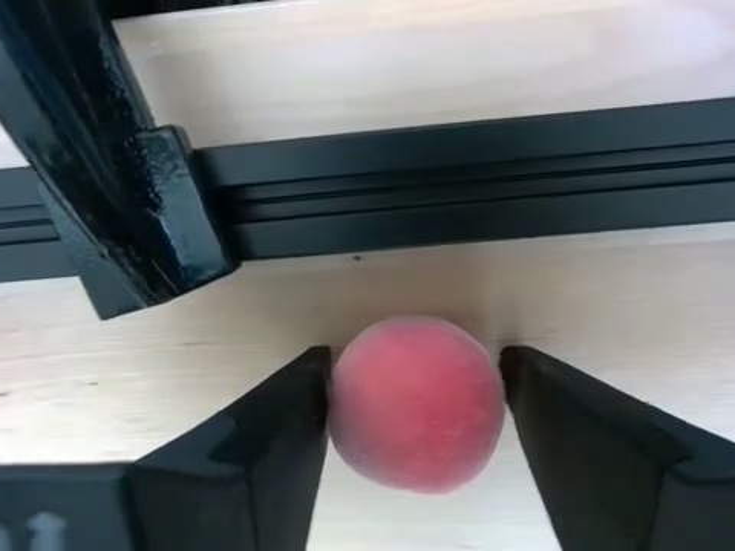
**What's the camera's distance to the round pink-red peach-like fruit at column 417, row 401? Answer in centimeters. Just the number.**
8.6

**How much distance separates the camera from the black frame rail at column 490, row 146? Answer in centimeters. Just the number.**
9.0

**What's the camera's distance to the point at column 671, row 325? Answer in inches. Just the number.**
3.8

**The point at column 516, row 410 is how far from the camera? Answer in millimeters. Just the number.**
100

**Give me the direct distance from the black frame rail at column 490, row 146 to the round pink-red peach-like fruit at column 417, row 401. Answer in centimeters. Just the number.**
4.8

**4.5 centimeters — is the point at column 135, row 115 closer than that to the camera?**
nope

